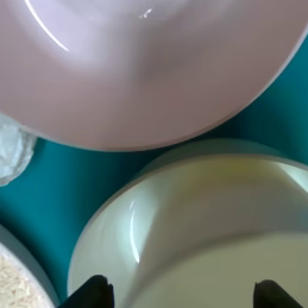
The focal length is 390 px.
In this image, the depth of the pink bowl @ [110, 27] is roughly 0.15 m.
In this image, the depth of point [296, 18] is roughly 0.11 m.
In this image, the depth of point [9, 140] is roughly 0.15 m.
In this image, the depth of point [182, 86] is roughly 0.13 m.
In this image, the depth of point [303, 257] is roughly 0.09 m.
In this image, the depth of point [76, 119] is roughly 0.13 m.
